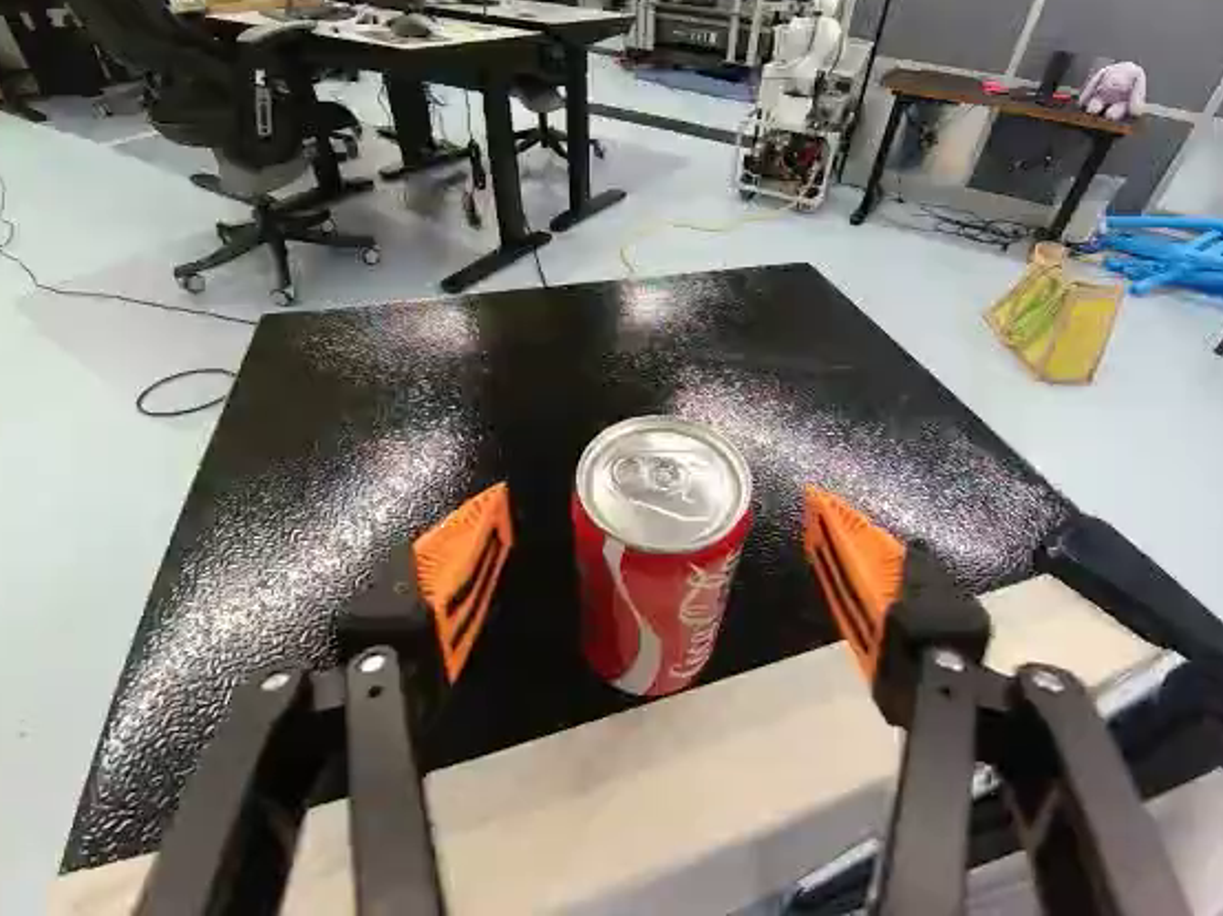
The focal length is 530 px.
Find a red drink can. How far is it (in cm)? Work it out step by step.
Position in the image: (661, 508)
Endpoints: (577, 557), (738, 557)
Apparent size = 738 - 577 = 161 px
Actual size ≈ 5.0 cm
Distance = focal length * actual size / apparent size = 530 * 5.0 / 161 = 16.5 cm
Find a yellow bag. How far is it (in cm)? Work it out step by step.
Position in the image: (1051, 318)
Endpoints: (996, 304), (1107, 341)
Apparent size = sqrt((1107 - 996)^2 + (341 - 304)^2) = 117 px
Actual size ≈ 41.2 cm
Distance = focal length * actual size / apparent size = 530 * 41.2 / 117 = 186.6 cm
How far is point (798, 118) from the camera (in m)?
2.465
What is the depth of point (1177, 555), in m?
1.289
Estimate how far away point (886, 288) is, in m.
2.219
